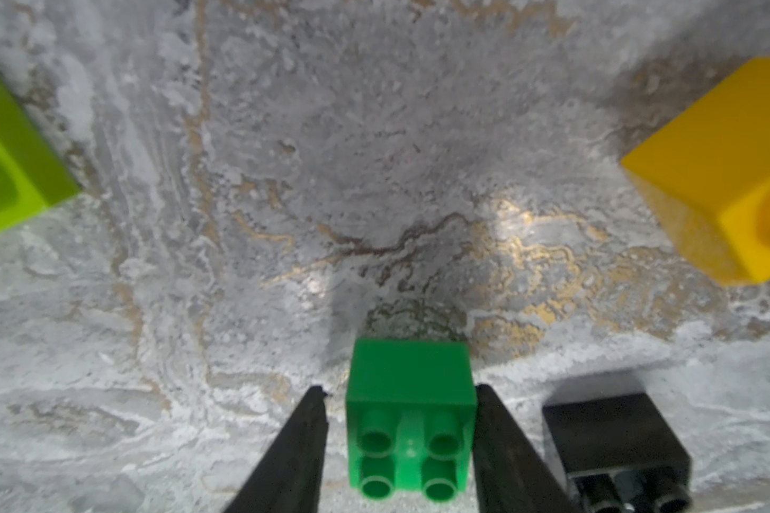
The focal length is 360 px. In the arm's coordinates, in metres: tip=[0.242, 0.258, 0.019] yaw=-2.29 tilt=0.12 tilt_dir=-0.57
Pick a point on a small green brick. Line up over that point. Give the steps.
Small green brick: pixel (412, 421)
Spot straight below the gripper: (404, 407)
Offset right in the picture ≈ 0.002 m
Offset up in the picture ≈ 0.007 m, after correcting for the viewing angle (in raw pixels, the point is below the landing spot)
Picture right, in the arm's axes = (cos(yaw), sin(yaw)) = (cos(-2.29), sin(-2.29)) = (-0.659, -0.752)
Picture up, in the arm's axes = (-sin(yaw), cos(yaw)) = (0.752, -0.659)
Move = offset right × picture right + offset up × picture up = 0.002 × (-0.659, -0.752) + 0.007 × (0.752, -0.659) = (0.004, -0.006) m
Goal = tip + move = (0.242, 0.258) + (0.004, -0.006) = (0.246, 0.252) m
Length of the move = √(0.004² + (-0.006)²) = 0.007 m
Lined up to begin with (within 0.02 m)? 0.007 < 0.02, so yes
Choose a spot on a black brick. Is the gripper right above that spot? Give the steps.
Black brick: pixel (618, 444)
Spot straight below the gripper: (404, 407)
Offset right in the picture ≈ 0.059 m
Offset up in the picture ≈ -0.011 m
Picture right, in the arm's axes = (cos(yaw), sin(yaw)) = (cos(-2.29), sin(-2.29)) = (-0.659, -0.752)
Picture up, in the arm's axes = (-sin(yaw), cos(yaw)) = (0.752, -0.659)
Move = offset right × picture right + offset up × picture up = 0.059 × (-0.659, -0.752) + (-0.011) × (0.752, -0.659) = (-0.047, -0.037) m
Goal = tip + move = (0.242, 0.258) + (-0.047, -0.037) = (0.195, 0.221) m
Length of the move = √((-0.047)² + (-0.037)²) = 0.060 m
Lined up (within 0.02 m)? 0.060 ≥ 0.02, so no
